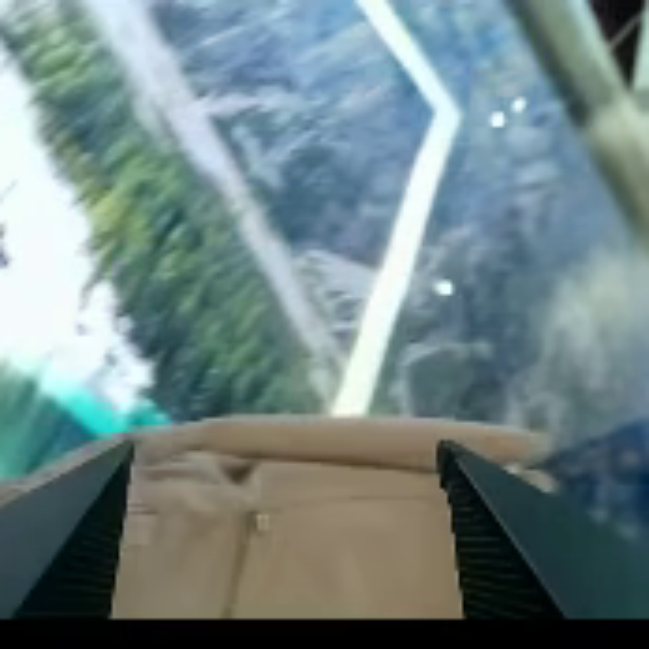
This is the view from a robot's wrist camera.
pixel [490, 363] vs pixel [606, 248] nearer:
Pixel [490, 363]
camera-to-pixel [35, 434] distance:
325 mm
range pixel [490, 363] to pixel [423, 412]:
98 mm
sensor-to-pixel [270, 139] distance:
472 mm
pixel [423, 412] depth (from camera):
533 mm
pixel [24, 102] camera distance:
352 mm
